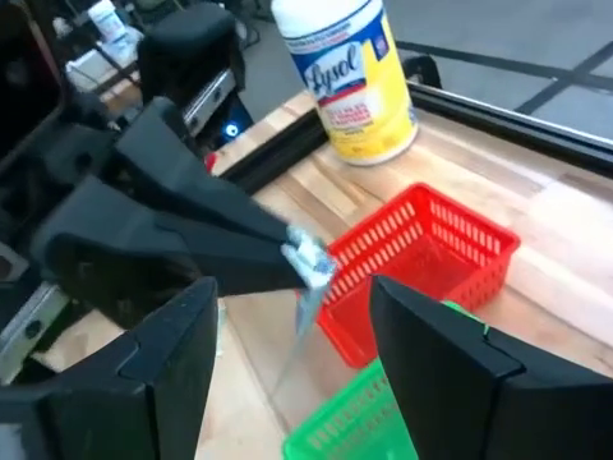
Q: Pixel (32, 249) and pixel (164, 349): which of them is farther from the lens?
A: pixel (32, 249)
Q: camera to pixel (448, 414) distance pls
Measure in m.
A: 0.078
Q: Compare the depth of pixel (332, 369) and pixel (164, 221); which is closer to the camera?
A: pixel (164, 221)
